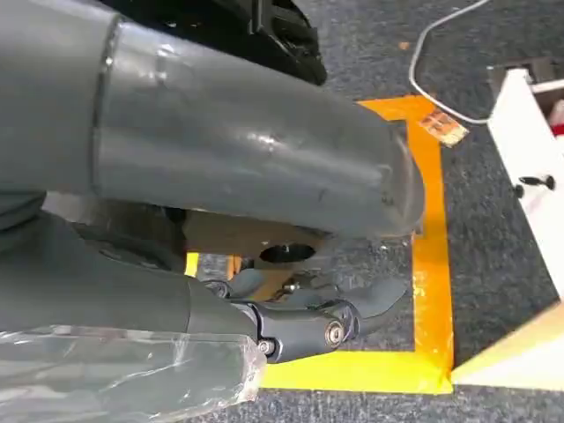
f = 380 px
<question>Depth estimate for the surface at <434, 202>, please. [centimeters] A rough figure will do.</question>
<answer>73 cm or so.</answer>
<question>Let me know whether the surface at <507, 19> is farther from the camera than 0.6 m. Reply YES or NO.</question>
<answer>YES</answer>
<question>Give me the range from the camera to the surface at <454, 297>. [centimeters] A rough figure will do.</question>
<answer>It's 65 cm away.</answer>
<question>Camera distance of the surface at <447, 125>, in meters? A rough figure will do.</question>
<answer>Around 0.80 m.</answer>
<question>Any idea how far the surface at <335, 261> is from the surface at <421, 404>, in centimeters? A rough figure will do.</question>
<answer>Close to 28 cm.</answer>
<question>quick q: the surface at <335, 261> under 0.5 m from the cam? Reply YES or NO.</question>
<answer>NO</answer>
